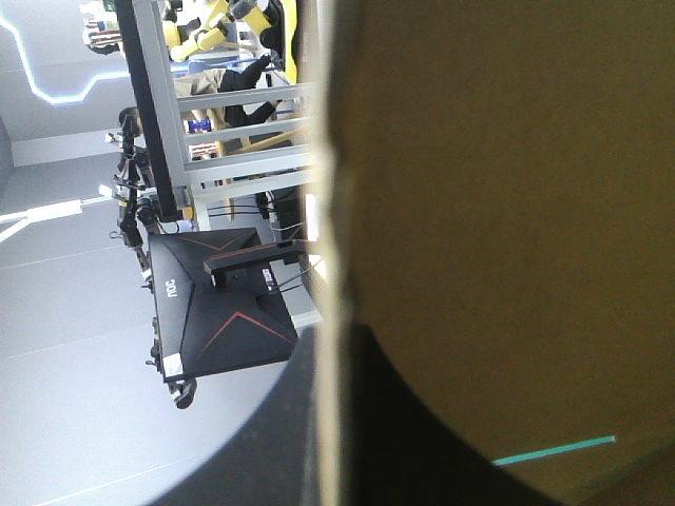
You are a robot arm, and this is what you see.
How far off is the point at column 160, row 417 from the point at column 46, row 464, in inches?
17.4 in

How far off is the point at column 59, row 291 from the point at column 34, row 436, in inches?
34.6 in

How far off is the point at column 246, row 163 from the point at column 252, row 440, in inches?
72.5 in

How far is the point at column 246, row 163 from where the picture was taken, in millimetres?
1871 mm

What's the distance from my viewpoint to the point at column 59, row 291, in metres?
2.823 m

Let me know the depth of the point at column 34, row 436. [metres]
2.155 m

